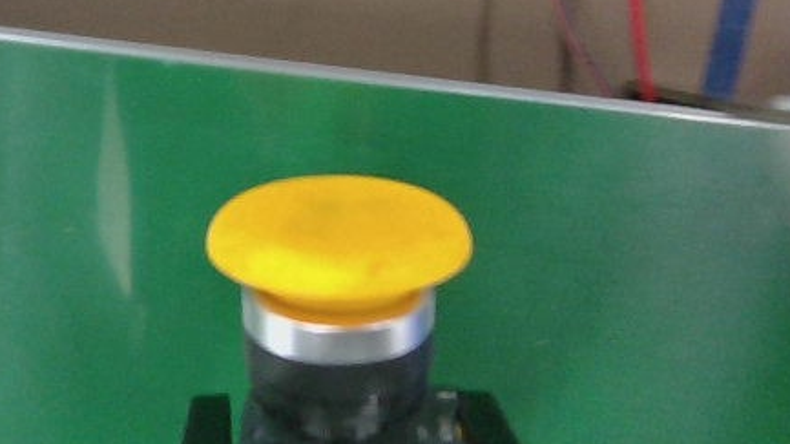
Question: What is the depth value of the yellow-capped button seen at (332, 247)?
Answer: Estimated at 135 millimeters.

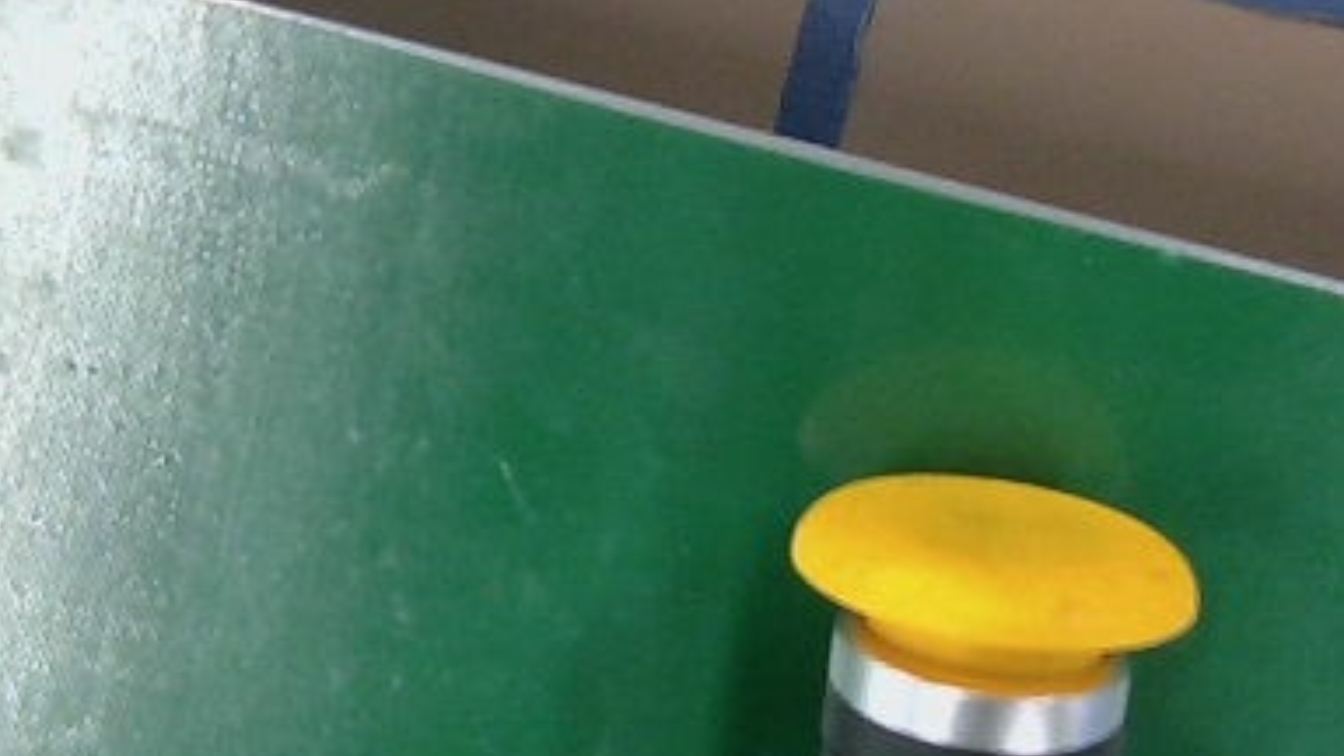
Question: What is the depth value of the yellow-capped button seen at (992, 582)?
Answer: Estimated at 155 millimeters.

